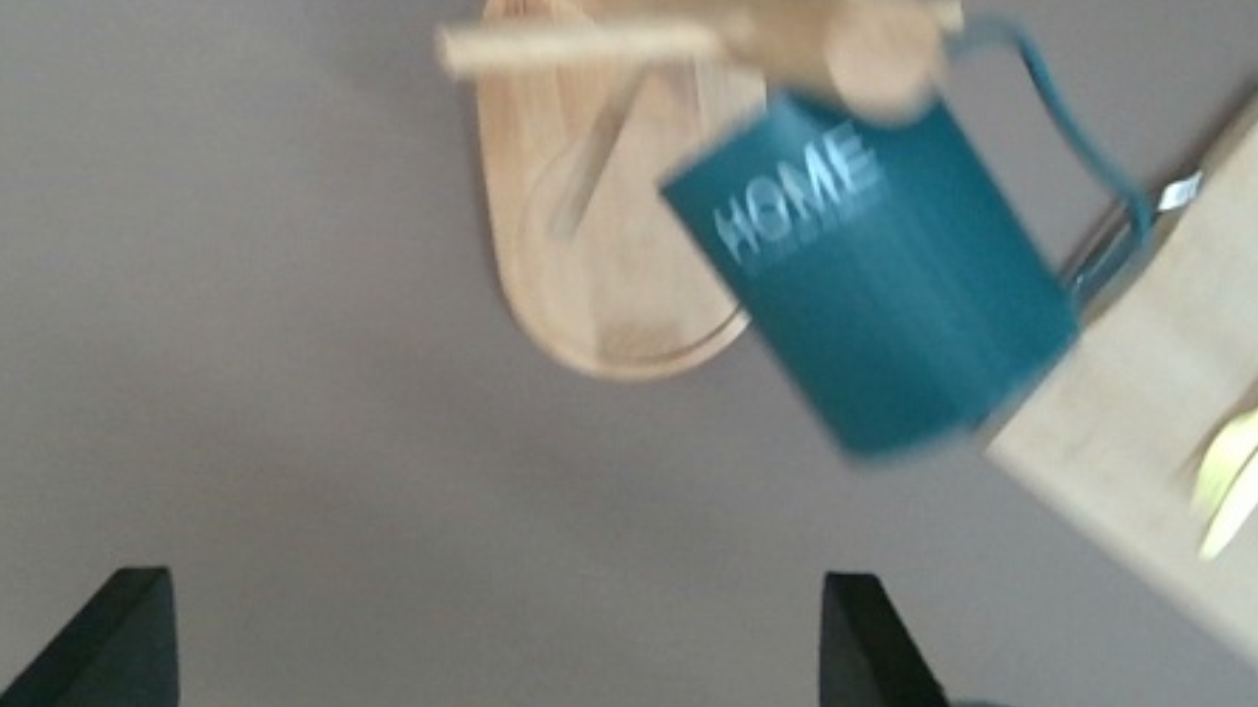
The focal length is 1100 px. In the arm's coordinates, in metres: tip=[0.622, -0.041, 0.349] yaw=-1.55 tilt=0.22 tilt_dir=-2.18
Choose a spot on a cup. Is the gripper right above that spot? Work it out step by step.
Cup: at (883, 272)
Spot straight below the gripper: (409, 198)
Offset right in the image ≈ 0.109 m
Offset up in the image ≈ 0.024 m, ignoring height (the point only appears below the landing spot because of the viewpoint)
Image right, in the arm's axes = (cos(yaw), sin(yaw)) = (cos(-1.55), sin(-1.55)) = (0.021, -1.000)
Image up, in the arm's axes = (-sin(yaw), cos(yaw)) = (1.000, 0.021)
Move = offset right × image right + offset up × image up = 0.109 × (0.021, -1.000) + 0.024 × (1.000, 0.021) = (0.026, -0.108) m
Target = tip + move = (0.622, -0.041) + (0.026, -0.108) = (0.648, -0.149) m
Length of the move = √(0.026² + (-0.108)²) = 0.111 m
Lined up (within 0.02 m)? 0.111 ≥ 0.02, so no
